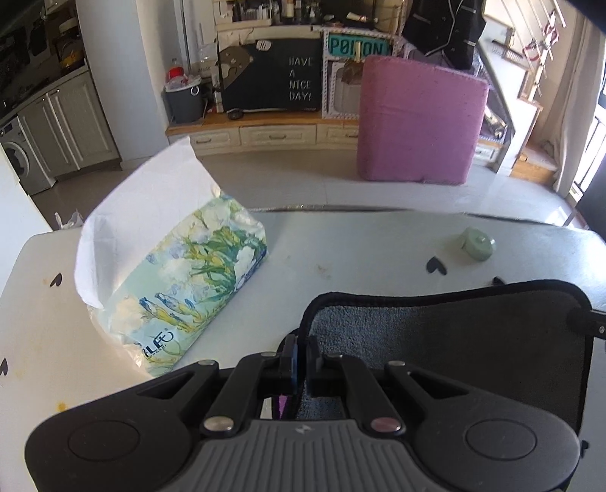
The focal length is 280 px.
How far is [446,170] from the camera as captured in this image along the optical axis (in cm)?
152.4

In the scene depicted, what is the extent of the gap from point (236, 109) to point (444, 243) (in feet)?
5.598

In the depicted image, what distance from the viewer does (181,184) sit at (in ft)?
0.743

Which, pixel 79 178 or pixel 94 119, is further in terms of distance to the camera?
pixel 79 178

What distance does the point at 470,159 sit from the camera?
4.794ft

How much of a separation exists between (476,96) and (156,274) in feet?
5.799

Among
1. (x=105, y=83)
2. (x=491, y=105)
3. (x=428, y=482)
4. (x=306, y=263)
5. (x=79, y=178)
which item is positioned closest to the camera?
(x=428, y=482)

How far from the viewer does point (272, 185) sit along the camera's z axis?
1.543 m

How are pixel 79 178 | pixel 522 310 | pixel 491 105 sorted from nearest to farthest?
pixel 522 310, pixel 491 105, pixel 79 178

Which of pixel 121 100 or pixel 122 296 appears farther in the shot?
pixel 121 100

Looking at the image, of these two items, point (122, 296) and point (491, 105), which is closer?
point (122, 296)

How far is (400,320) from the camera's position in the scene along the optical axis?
0.174 metres

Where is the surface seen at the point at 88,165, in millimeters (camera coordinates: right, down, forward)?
(-1720, -891, 1676)

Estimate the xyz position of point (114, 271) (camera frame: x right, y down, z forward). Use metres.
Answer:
(-0.147, -0.003, 0.187)

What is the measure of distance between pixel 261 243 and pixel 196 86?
175.5cm

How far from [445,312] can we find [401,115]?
144.7 centimetres

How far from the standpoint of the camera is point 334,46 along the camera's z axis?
1153 mm

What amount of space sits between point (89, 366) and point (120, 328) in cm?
11.9

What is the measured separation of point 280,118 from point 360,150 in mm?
547

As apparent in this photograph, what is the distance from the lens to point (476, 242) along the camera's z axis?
0.317 m

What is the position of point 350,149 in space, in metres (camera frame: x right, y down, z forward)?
(0.331, -0.848, 1.751)

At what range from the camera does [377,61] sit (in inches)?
41.71

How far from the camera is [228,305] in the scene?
282mm
